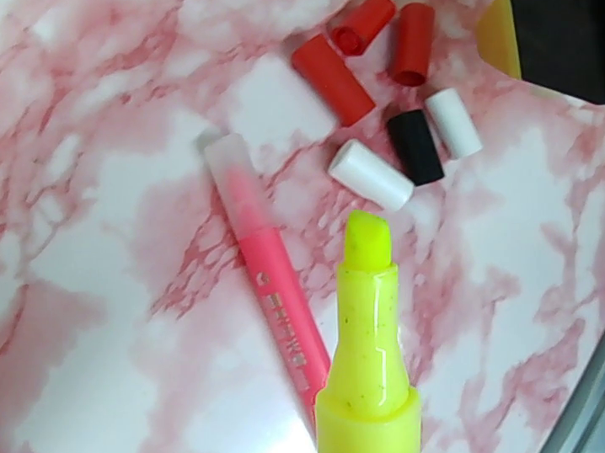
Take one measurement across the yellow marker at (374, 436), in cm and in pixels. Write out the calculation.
Actual size ~ 1.4 cm
Endpoints: (318, 436), (420, 436)
Size in pixels = 420 - 318 = 102 px
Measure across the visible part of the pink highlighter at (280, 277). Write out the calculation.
Actual size ~ 1.5 cm
Endpoints: (255, 287), (295, 272)
Size in pixels = sqrt((295 - 255)**2 + (287 - 272)**2) = 43 px
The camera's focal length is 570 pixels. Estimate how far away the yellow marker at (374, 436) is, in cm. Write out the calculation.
Distance from the camera = focal length * actual size / size in pixels = 570 * 1.4 / 102 = 7.8 cm
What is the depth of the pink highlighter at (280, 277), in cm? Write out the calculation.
Distance from the camera = focal length * actual size / size in pixels = 570 * 1.5 / 43 = 19.9 cm
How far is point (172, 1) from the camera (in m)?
0.203
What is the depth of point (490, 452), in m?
0.243
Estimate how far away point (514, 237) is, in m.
0.270
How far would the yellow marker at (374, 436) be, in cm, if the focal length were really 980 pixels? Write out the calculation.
Distance from the camera = focal length * actual size / size in pixels = 980 * 1.4 / 102 = 13.5 cm
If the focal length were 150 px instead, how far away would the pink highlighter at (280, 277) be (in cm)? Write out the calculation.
Distance from the camera = focal length * actual size / size in pixels = 150 * 1.5 / 43 = 5.2 cm
